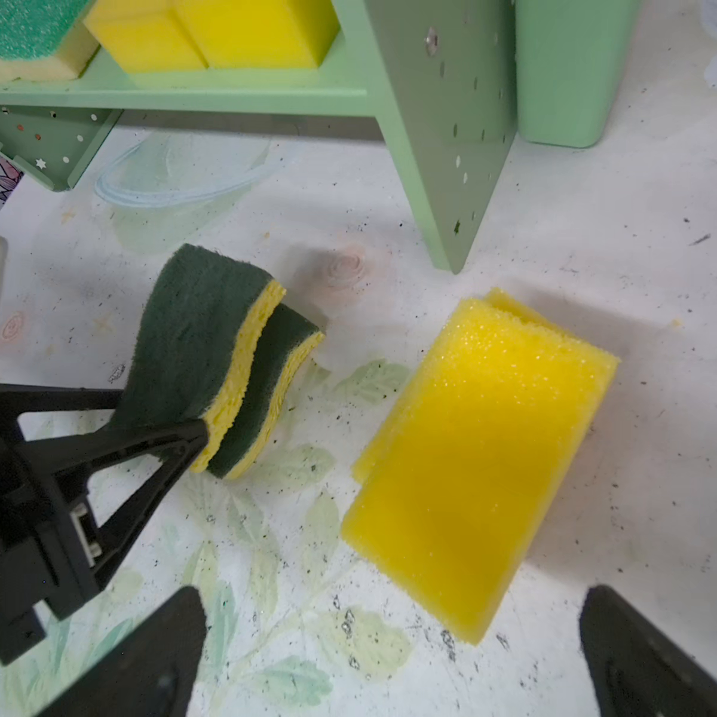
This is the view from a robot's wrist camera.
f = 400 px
left-right and up-down from the gripper axis to the yellow sponge at pixel 258,33: Left 55 mm, then up 134 mm
forward distance from the fingertips along the approach axis to the yellow sponge at pixel 258,33: 155 mm
